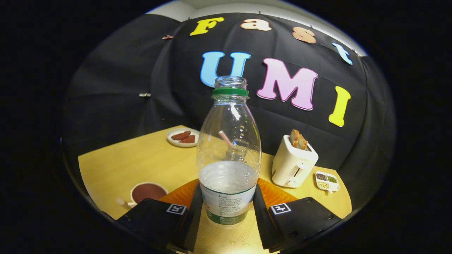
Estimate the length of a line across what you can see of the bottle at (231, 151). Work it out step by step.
Real size ≈ 5.9 cm
Endpoints: (196, 151), (261, 151)
Size in pixels = 261 - 196 = 65 px
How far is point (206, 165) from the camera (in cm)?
9.6
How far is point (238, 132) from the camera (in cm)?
9.4
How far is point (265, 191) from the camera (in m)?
0.104
